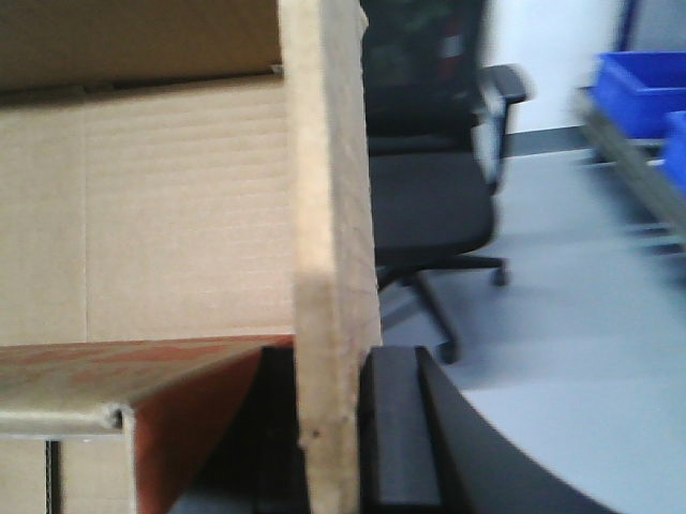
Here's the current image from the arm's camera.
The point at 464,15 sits 51 inches from the camera.
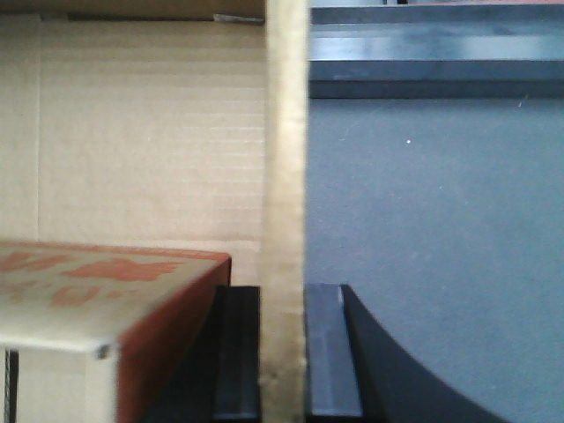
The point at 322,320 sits 4 inches from the camera.
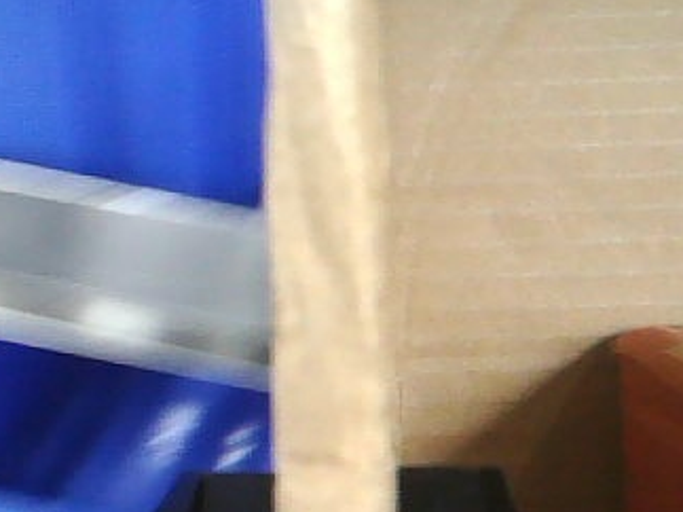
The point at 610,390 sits 10 inches from the camera.
